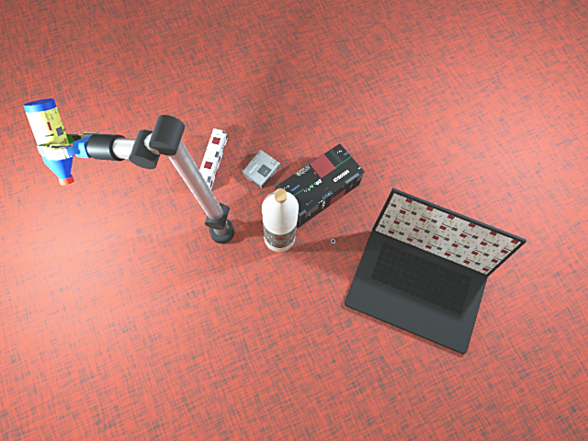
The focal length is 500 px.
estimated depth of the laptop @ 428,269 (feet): 4.6
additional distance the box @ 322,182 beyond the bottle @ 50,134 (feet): 1.1
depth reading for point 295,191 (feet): 4.5
